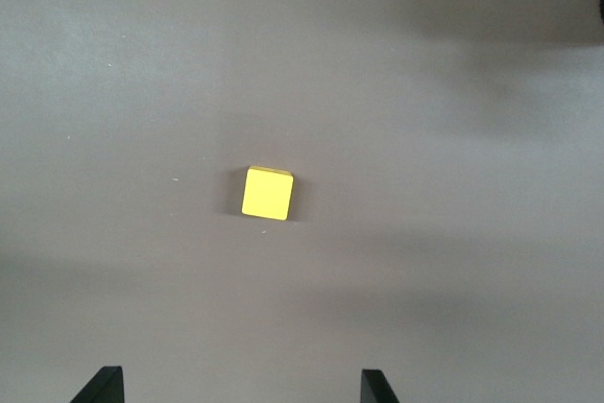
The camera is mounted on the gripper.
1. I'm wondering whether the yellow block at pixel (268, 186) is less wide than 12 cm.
yes
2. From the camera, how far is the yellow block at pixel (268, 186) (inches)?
17.0
